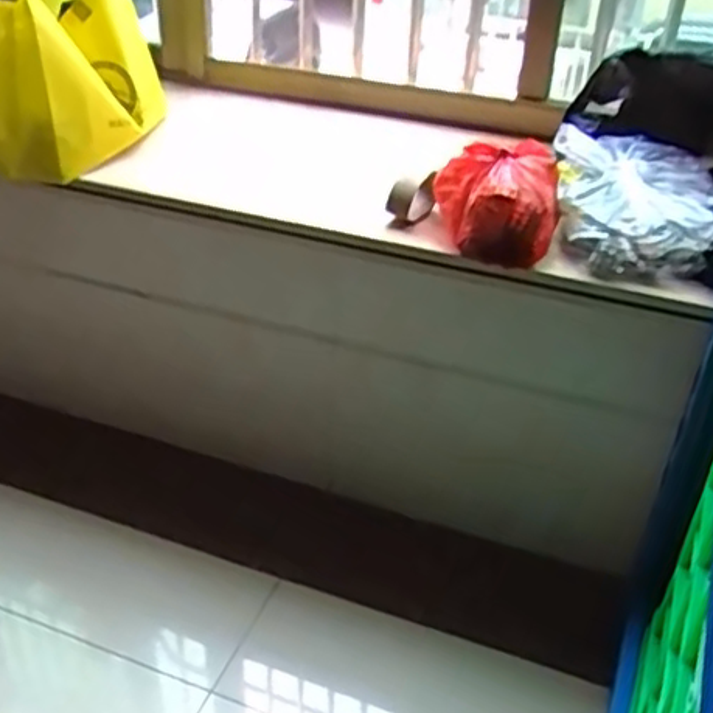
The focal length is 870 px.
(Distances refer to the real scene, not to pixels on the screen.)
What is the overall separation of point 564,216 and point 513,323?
15.2cm

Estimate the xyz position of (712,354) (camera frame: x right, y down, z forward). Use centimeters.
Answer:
(42.2, -0.2, 105.2)

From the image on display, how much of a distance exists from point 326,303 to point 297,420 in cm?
26.5

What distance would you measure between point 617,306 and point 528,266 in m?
0.12

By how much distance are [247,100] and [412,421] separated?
76.3 cm

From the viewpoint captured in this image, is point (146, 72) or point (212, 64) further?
point (212, 64)

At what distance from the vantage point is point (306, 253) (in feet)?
4.12

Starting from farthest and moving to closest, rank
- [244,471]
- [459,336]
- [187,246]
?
[244,471] > [187,246] > [459,336]

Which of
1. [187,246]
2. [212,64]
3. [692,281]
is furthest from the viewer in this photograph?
[212,64]

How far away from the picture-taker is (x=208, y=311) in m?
1.40

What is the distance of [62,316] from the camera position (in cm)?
152.0

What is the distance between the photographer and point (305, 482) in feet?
4.95

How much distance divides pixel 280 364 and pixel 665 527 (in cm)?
62.3

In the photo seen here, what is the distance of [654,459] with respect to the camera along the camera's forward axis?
1.19 m

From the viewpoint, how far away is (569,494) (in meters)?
1.31

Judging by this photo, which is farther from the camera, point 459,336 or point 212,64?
point 212,64

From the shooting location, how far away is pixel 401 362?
127.5 centimetres

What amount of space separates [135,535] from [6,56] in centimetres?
74.9

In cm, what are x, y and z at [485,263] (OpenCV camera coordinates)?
(16.2, -11.7, 110.4)

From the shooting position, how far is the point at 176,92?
1759mm

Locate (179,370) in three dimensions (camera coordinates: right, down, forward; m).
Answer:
(-0.309, 0.024, 1.509)

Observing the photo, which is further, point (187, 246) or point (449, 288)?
point (187, 246)

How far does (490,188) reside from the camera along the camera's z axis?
1.09 m
